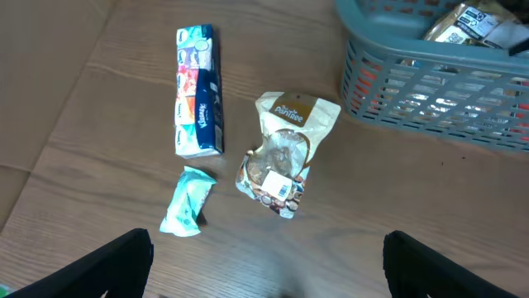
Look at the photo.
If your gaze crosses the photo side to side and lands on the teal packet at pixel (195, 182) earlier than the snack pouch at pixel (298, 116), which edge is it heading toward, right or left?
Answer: right
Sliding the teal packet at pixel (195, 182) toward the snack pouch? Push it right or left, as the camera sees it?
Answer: right
